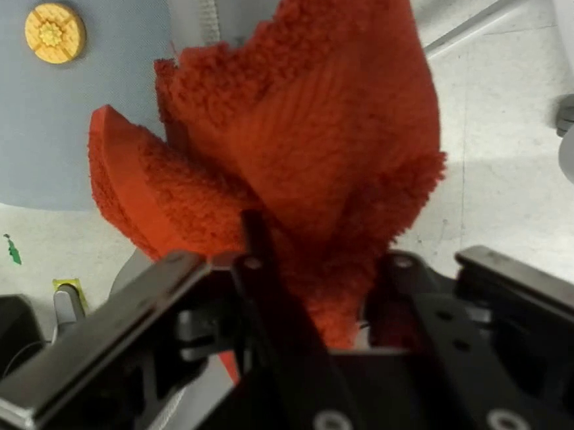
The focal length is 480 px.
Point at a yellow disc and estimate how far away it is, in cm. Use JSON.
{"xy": [54, 29], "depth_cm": 61.1}
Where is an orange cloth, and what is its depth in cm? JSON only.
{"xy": [300, 118], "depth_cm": 15.0}
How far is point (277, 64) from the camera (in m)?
0.15
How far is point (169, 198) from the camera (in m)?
0.17
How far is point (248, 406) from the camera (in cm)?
8.1
